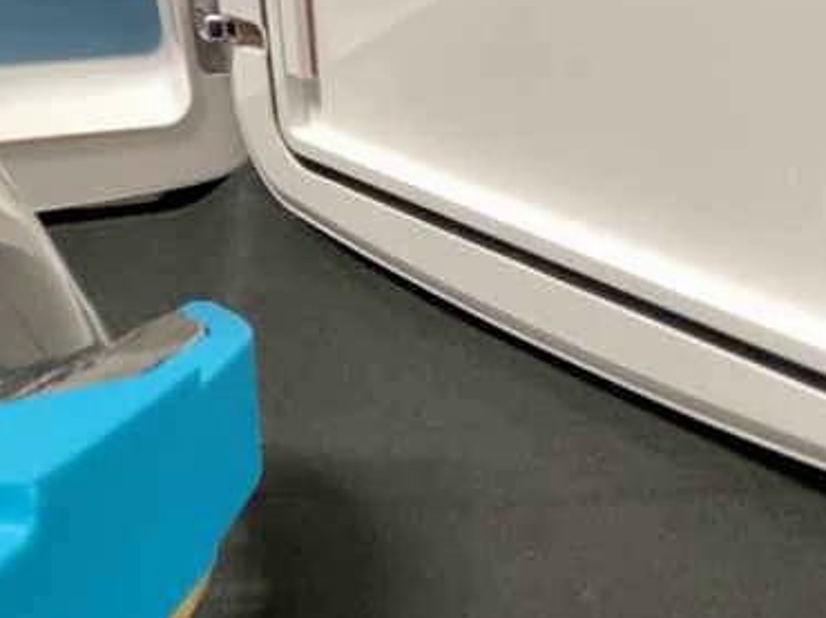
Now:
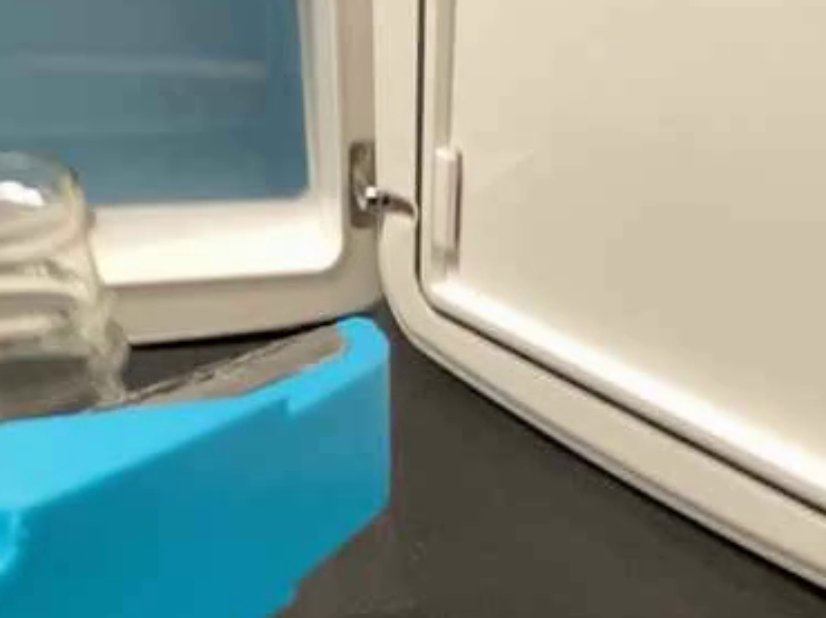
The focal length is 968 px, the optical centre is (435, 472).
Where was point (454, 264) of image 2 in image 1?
[316, 101]
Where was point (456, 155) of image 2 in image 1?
out of view
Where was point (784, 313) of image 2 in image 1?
[686, 99]
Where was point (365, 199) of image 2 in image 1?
[208, 30]
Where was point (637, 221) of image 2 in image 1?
[509, 7]
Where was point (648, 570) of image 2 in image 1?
[545, 438]
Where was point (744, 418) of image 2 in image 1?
[648, 245]
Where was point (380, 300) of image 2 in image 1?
[247, 160]
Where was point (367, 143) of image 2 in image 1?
out of view
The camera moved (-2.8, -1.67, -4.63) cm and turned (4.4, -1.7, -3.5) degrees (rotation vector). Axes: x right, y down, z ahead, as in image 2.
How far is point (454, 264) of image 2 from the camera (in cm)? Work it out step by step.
In image 1: (316, 101)
Lens distortion: small
Corrected for the turn = (316, 101) rotated by (-4.4, 1.7, 3.5) degrees = (368, 179)
Shift in x = 368 - 454 = -86 px
Pixels from centre = 368 - 435 = -67 px
Depth = (focal length * move right - pixels from centre * move ahead) / shift = (968 * (-2.8) - (-67) * (-4.63)) / (-86) = (-2710.4 - 310.21) / (-86) = -3020.61 / (-86) = 35.1 cm
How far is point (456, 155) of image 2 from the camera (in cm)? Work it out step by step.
In image 1: out of view, so can't triangulate
Depth ~ 33.1 cm
